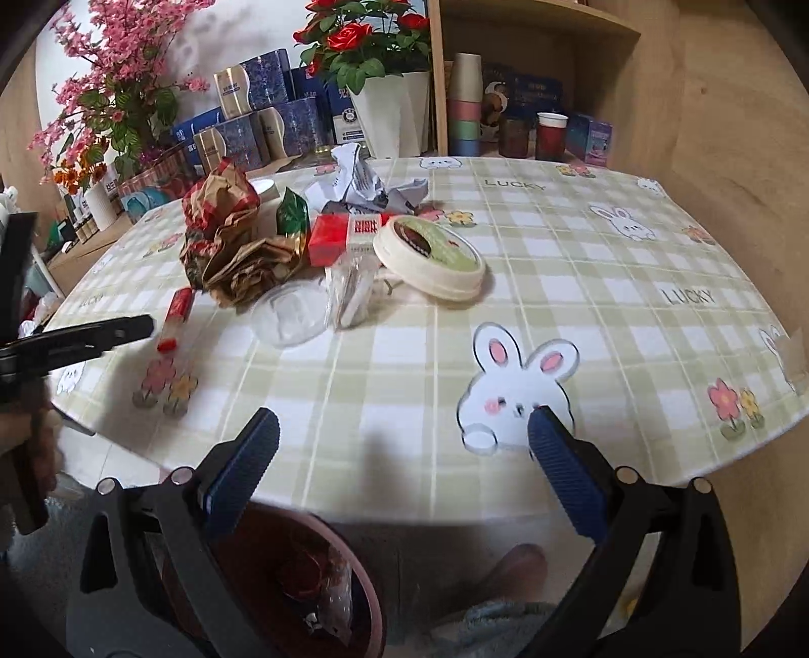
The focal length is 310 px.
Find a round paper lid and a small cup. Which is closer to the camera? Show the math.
Round paper lid: at (431, 256), depth ≈ 20.5 cm
Small cup: at (551, 129), depth ≈ 49.8 cm
Compare the depths: 20.5 < 49.8
Closer to the camera: round paper lid
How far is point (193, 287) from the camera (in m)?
0.26
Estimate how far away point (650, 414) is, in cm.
14.9
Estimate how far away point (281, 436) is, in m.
0.17
